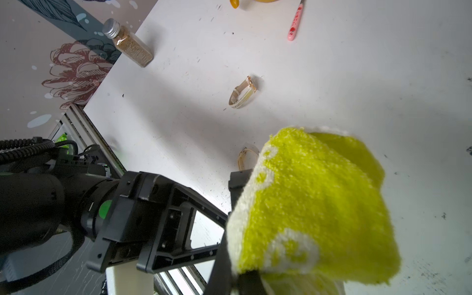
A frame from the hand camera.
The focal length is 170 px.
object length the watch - 70 millimeters.
